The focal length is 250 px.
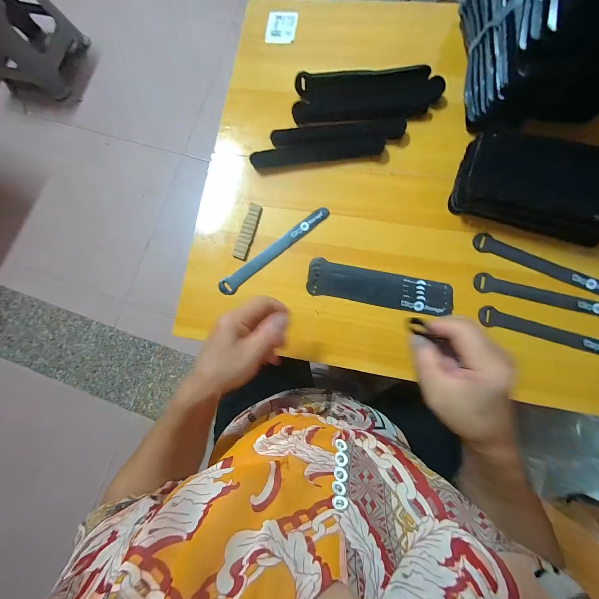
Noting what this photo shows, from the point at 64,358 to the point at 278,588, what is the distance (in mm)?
1192

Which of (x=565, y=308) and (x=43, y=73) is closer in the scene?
(x=565, y=308)

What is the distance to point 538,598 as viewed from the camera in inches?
6.74

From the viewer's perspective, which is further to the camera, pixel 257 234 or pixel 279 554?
pixel 257 234

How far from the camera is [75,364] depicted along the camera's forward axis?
0.954m

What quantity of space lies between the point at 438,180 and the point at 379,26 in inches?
12.10

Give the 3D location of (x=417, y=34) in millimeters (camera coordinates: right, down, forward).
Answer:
(195, -437, 420)

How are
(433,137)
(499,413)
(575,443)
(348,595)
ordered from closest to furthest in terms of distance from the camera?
(348,595)
(499,413)
(433,137)
(575,443)

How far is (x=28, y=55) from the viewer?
1078 millimetres

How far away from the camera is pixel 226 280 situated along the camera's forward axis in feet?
1.261

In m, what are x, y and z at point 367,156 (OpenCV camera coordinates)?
(0.106, -0.221, 0.393)

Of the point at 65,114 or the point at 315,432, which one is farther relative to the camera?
the point at 65,114

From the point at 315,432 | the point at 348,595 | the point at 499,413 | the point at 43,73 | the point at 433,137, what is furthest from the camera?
the point at 43,73

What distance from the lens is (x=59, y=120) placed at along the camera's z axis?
125.6 centimetres

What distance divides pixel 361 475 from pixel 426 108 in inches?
19.01

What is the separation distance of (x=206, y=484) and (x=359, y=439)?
142 mm

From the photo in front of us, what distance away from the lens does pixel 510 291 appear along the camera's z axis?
1.142 feet

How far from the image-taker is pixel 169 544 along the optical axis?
0.546ft

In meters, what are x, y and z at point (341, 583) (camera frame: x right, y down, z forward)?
(0.025, 0.167, 0.149)

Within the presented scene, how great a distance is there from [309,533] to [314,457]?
0.054 m

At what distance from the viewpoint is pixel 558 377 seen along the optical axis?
398mm

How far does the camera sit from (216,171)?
1.318ft

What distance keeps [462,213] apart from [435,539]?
1.223ft
